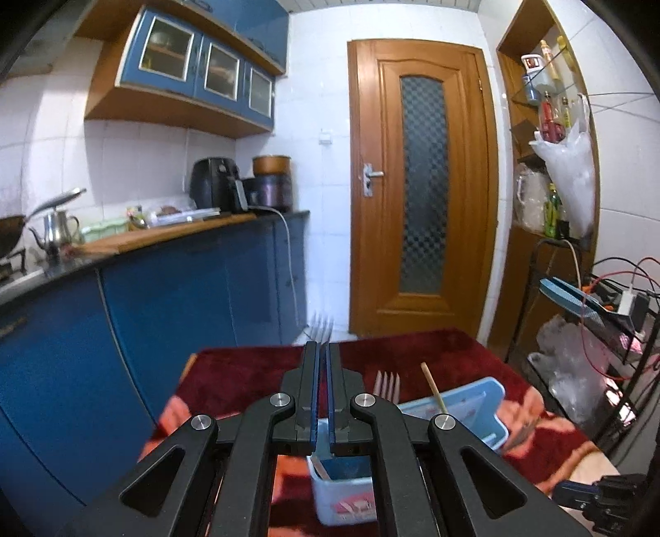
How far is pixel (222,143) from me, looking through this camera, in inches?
53.2

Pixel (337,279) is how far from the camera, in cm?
158.4

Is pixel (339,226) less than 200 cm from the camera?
yep

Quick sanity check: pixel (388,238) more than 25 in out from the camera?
yep

